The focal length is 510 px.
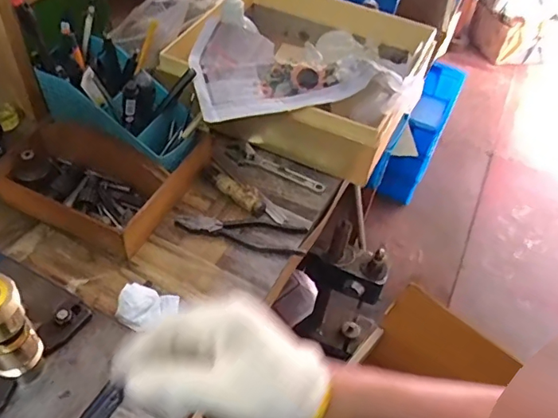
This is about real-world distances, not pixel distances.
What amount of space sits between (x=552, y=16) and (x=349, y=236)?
167.3cm

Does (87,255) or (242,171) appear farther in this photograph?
(242,171)

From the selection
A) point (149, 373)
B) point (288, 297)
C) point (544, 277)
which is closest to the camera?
point (149, 373)

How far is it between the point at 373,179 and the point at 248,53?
1.669 feet

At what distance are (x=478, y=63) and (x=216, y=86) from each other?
1.93 m

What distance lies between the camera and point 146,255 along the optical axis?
57.8 centimetres

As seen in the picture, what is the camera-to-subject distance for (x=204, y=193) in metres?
0.65

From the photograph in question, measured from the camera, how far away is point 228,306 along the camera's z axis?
0.36 metres

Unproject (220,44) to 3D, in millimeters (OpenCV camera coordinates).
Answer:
(-78, -216, 683)

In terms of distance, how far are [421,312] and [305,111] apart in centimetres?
38.2

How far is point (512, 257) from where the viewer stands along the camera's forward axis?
5.318 ft

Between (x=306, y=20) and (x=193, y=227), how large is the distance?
0.45 metres

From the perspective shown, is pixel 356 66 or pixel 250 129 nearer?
pixel 356 66

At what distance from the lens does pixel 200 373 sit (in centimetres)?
33.9

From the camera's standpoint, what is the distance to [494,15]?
221.2cm

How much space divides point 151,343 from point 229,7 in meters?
0.51

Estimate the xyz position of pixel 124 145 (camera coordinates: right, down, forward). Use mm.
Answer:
(-181, -74, 593)

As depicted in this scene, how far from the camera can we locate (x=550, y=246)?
171.3cm

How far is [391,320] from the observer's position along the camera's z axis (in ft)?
2.84

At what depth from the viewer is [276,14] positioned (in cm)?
87.8

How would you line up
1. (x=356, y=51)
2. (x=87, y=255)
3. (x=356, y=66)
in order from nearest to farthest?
(x=87, y=255)
(x=356, y=66)
(x=356, y=51)

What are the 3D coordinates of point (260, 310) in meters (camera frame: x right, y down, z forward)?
(-0.014, 0.075, 0.373)

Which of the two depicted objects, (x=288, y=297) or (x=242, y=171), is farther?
(x=288, y=297)
